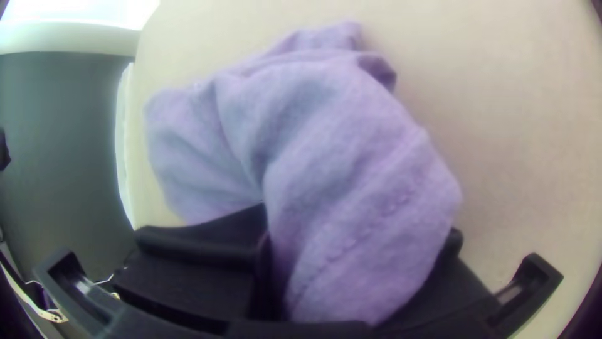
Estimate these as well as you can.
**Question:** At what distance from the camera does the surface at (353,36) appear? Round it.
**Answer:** 10cm

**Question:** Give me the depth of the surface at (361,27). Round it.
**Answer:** 11cm

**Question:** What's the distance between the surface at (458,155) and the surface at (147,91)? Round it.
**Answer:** 48cm

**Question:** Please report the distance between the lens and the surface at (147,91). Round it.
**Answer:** 35cm

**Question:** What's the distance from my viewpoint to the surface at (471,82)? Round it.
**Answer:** 8cm

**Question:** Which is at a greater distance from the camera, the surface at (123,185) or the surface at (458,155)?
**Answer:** the surface at (123,185)

